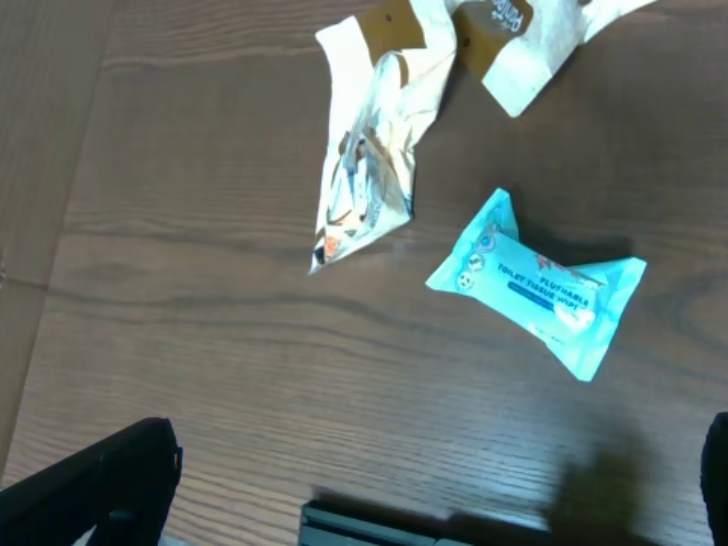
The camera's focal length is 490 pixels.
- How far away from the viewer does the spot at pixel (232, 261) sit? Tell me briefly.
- 46.0 centimetres.
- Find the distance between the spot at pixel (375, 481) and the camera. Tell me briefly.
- Roughly 37.0 centimetres from the viewpoint.
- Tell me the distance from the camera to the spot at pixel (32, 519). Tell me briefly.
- Approximately 6.5 centimetres.
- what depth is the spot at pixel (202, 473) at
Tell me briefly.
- 43.2 centimetres or so.
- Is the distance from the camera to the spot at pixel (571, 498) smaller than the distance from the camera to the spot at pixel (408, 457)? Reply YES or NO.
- YES
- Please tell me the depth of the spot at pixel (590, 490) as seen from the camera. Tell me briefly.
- Around 30.9 centimetres.
